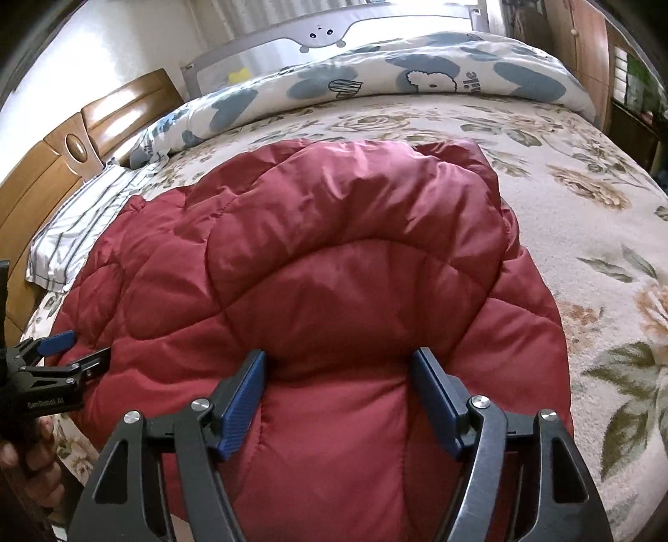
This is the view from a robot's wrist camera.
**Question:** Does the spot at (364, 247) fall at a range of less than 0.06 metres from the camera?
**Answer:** no

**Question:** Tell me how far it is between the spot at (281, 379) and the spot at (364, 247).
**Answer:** 7.5 centimetres

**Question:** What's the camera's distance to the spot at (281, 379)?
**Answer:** 11.4 centimetres

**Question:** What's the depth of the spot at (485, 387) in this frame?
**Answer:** 9.2 centimetres

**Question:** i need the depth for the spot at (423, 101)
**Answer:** 53.6 centimetres

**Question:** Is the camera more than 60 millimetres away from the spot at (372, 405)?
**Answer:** yes

